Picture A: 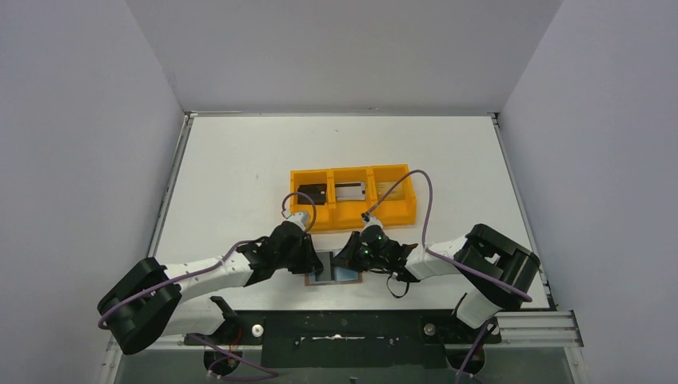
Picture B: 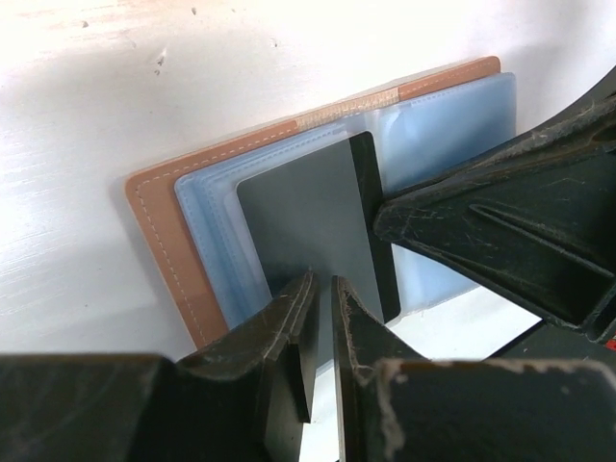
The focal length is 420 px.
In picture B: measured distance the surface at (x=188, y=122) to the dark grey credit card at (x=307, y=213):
0.066 m
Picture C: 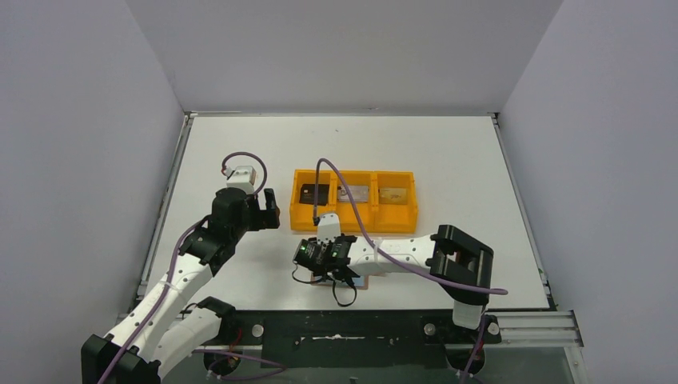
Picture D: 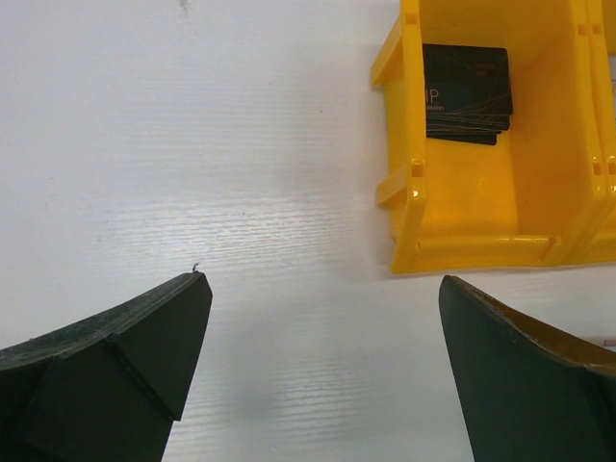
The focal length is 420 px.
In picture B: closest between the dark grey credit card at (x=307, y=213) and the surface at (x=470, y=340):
the dark grey credit card at (x=307, y=213)
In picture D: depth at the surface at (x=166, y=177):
0.286 m
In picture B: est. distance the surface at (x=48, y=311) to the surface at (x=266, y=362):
0.086 m
